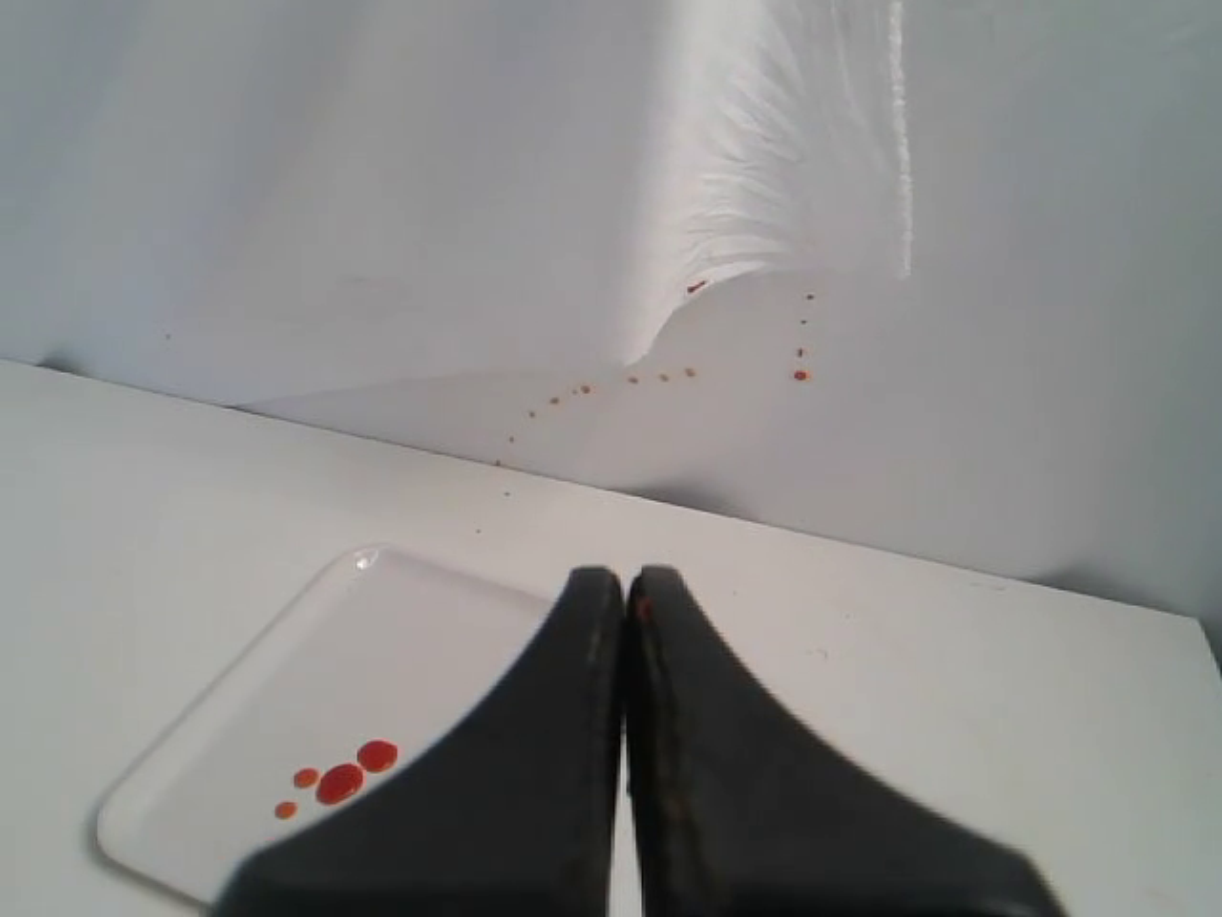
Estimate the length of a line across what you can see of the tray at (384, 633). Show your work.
Physical size ≈ 26.5 cm
Opposite edges: (156, 881), (463, 574)
Apparent size = sqrt((463 - 156)^2 + (881 - 574)^2) = 434 px
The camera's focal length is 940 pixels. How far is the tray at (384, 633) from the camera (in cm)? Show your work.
Depth = focal length * physical size / apparent size = 940 * 26.5 / 434 = 57.4 cm
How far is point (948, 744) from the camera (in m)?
0.60
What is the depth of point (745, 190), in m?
0.60
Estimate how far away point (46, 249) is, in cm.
79.0
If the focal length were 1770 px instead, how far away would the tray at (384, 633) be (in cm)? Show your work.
Depth = focal length * physical size / apparent size = 1770 * 26.5 / 434 = 108.1 cm
